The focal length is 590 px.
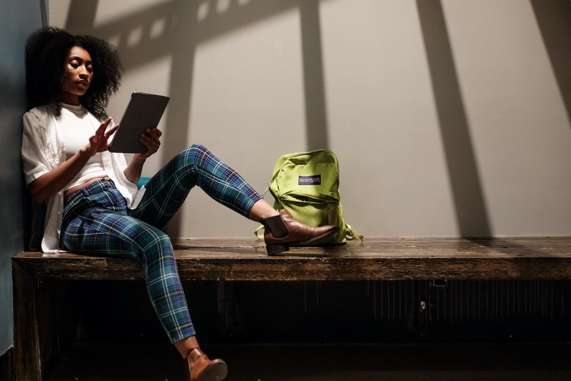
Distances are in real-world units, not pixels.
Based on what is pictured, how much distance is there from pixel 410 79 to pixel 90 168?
1687 mm

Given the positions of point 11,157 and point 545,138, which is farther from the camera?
point 545,138

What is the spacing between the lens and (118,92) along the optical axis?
3.15 metres

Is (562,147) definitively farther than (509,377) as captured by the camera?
Yes

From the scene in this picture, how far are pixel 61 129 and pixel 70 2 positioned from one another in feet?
2.84

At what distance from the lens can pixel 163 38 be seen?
3139mm

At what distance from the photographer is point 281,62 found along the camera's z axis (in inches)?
123

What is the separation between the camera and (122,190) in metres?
2.78

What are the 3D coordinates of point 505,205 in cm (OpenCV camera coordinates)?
(117, 8, 314)

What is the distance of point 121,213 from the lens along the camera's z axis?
2.71m

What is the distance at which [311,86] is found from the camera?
10.3ft

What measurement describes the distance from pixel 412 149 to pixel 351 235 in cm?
57

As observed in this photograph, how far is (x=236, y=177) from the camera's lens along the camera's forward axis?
2624mm

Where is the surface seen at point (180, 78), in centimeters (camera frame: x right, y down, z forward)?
(-56, -60, 314)

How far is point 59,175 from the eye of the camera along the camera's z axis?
2493mm

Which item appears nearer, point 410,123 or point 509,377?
point 509,377

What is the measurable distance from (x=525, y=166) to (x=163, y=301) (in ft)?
6.63

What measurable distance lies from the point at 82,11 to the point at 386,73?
1.65m

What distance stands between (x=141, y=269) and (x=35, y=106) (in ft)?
3.15

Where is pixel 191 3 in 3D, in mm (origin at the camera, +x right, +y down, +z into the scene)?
(-497, -995, 3124)

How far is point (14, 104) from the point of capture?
2591mm
